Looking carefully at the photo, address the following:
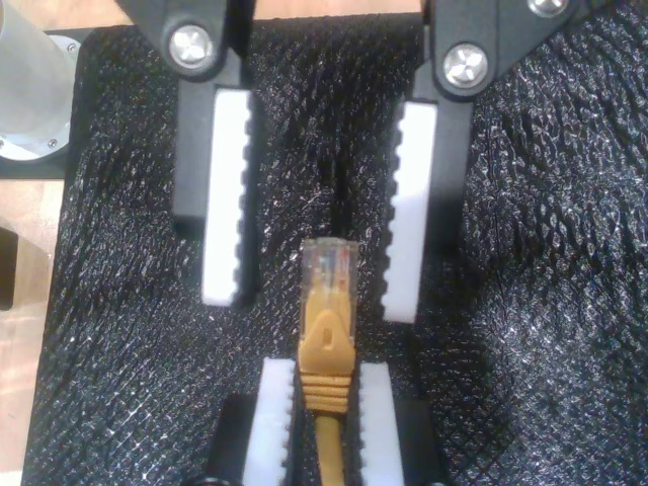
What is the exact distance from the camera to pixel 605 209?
14.87 inches

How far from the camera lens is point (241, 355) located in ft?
1.320

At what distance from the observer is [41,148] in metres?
0.585

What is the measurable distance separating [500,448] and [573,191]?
23.3 centimetres

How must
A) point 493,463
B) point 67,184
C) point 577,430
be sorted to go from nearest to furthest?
point 493,463 → point 577,430 → point 67,184

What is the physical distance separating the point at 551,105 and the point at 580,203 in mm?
65

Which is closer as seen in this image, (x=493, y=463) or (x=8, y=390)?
(x=493, y=463)

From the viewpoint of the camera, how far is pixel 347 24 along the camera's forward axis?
17.02 inches

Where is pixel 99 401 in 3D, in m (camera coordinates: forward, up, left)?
(0.413, -0.107, 0.154)

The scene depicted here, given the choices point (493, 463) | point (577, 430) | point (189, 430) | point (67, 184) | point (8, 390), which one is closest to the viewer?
point (493, 463)

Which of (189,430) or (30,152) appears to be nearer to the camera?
(189,430)

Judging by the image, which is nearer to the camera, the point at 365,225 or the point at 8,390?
the point at 365,225

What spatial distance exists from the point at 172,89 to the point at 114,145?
5.9cm

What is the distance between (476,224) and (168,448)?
24.5 cm

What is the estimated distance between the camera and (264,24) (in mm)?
446

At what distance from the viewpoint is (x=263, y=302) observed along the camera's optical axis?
16.07 inches

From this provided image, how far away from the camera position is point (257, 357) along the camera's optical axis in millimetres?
400

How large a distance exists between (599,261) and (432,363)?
118 millimetres

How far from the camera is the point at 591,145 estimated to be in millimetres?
386

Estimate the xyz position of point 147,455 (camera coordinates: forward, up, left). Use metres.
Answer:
(0.193, -0.067, 0.057)

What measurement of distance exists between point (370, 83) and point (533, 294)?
17.6 centimetres

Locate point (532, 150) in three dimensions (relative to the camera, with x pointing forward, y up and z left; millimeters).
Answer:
(393, 57, -127)

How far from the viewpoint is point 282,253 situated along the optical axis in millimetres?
413
